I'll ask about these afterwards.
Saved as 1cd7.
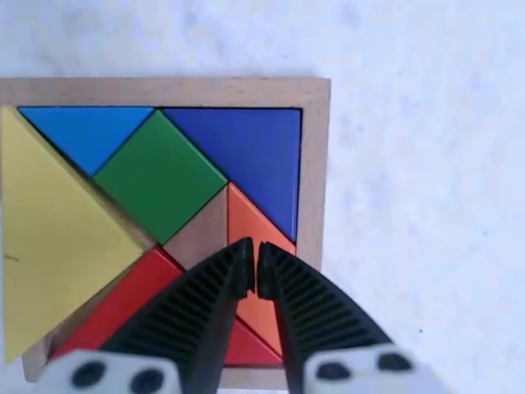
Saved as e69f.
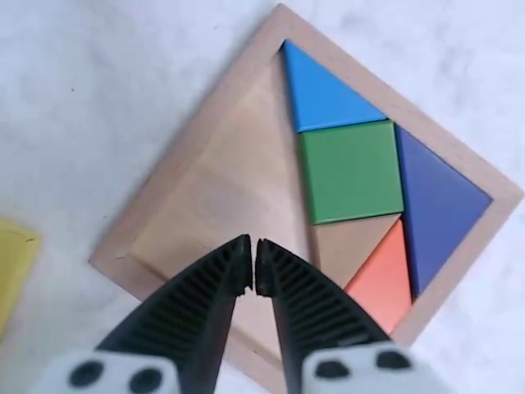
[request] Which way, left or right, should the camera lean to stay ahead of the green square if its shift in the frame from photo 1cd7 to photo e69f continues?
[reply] Right
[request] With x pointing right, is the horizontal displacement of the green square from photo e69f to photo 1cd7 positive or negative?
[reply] Negative
